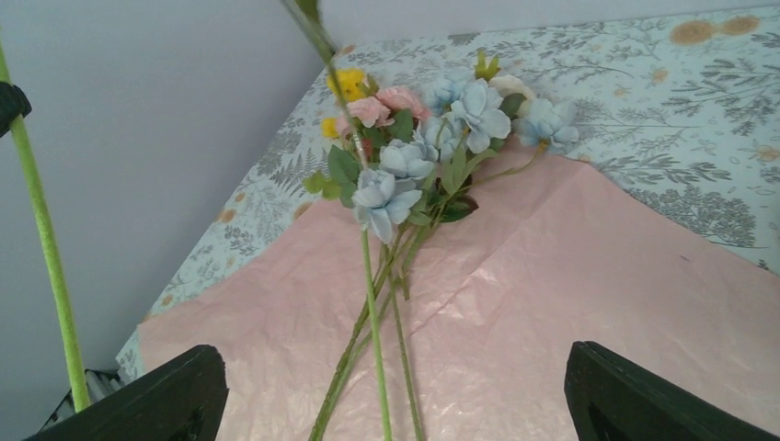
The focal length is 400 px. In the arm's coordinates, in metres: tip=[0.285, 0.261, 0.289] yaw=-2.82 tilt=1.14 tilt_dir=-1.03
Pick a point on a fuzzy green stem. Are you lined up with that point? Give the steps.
Fuzzy green stem: at (30, 172)
Going straight down, the gripper lands: below the picture
Error right in the picture ≈ -0.212 m
Error up in the picture ≈ 0.122 m
Picture right, in the arm's axes = (cos(yaw), sin(yaw)) = (cos(-2.82), sin(-2.82)) = (-0.949, -0.316)
Picture up, in the arm's axes = (-sin(yaw), cos(yaw)) = (0.316, -0.949)
Move = error right * picture right + error up * picture up = -0.212 * (-0.949, -0.316) + 0.122 * (0.316, -0.949) = (0.240, -0.049) m
Target = tip + move = (0.285, 0.261) + (0.240, -0.049) = (0.525, 0.212) m
Length of the move = sqrt(0.240^2 + (-0.049)^2) = 0.245 m
Lined up (within 0.02 m)? 0.245 >= 0.02, so no
